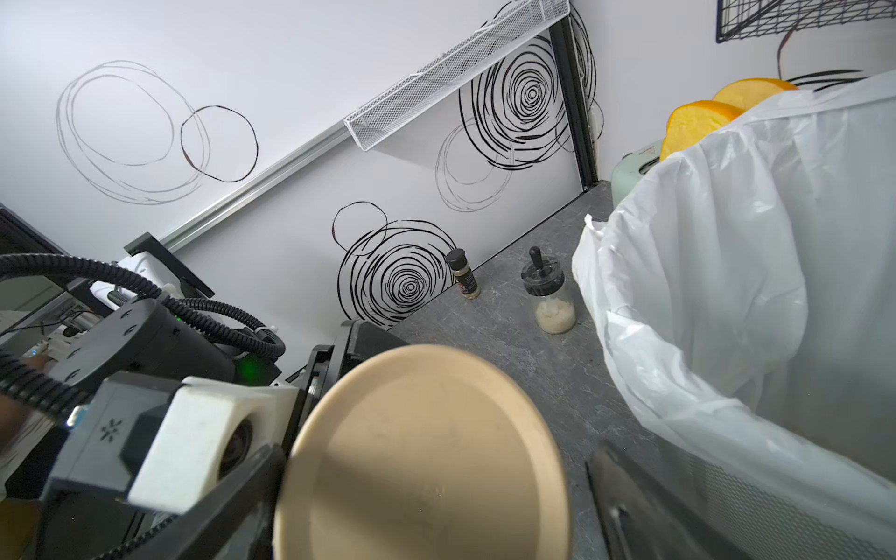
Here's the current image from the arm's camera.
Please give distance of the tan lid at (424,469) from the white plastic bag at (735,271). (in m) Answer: roughly 0.29 metres
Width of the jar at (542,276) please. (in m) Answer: roughly 0.05 metres
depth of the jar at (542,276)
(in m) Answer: roughly 0.47 metres
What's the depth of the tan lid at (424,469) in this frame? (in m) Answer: roughly 0.09 metres
